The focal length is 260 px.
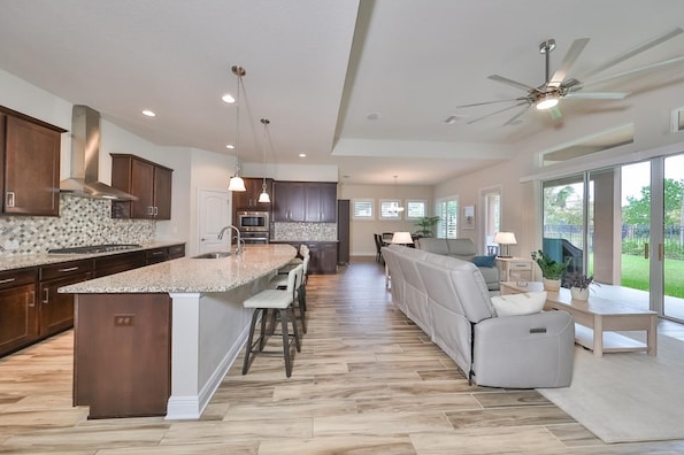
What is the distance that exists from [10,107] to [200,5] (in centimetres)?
282

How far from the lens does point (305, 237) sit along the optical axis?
23.4 ft

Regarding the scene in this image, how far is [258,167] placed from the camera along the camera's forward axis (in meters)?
6.89

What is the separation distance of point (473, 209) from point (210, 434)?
323 inches

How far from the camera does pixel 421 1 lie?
6.94 ft

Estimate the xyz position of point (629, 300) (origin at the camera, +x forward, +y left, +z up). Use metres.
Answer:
(4.09, -4.29, -1.08)

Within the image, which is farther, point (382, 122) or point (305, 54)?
point (382, 122)

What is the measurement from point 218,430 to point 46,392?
4.86 ft

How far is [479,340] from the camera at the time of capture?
2.04 m

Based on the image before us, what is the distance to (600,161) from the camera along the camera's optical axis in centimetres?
434

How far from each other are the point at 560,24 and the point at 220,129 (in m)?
4.50

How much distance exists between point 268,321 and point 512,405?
8.76 ft

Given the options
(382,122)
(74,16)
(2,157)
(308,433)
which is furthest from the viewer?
(382,122)

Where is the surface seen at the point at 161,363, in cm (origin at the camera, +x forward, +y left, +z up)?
(171, 118, -88)

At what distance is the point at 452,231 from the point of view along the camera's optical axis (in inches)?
378

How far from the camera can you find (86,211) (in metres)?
3.76

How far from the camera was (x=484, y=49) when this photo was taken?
9.01 ft

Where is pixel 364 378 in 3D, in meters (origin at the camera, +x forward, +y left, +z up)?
(2.22, -0.18, -1.24)

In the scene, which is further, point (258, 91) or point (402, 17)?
point (258, 91)

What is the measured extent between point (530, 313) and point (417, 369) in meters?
1.03

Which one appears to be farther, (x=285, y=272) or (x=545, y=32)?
(x=285, y=272)

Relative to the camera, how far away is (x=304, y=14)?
1926 mm

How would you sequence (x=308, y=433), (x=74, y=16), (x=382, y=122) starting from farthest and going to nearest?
(x=382, y=122) → (x=74, y=16) → (x=308, y=433)
